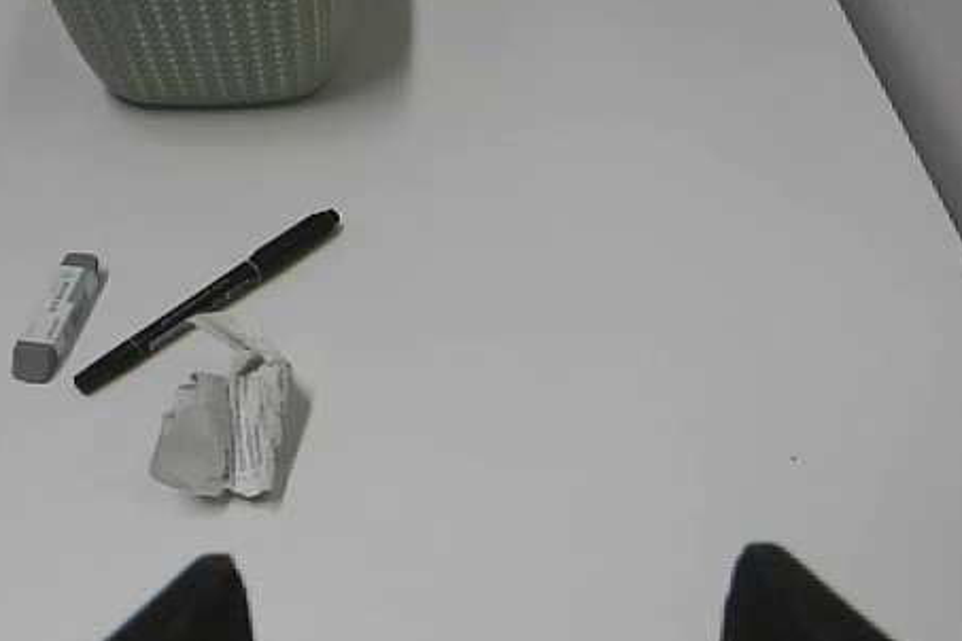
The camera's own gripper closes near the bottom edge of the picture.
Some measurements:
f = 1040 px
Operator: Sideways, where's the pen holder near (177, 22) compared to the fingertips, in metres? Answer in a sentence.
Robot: The left-right offset of the pen holder near (177, 22) with respect to the end effector is 0.137 m to the left.
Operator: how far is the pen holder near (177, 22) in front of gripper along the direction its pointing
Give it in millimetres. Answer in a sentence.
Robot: Ignoring sideways offset, the pen holder near (177, 22) is ahead of the fingertips along the gripper's pointing direction by 414 mm.
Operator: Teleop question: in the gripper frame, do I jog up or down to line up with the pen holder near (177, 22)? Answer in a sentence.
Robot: In the gripper's own frame, pointing straight at the pen holder near (177, 22) requires the gripper to move up.
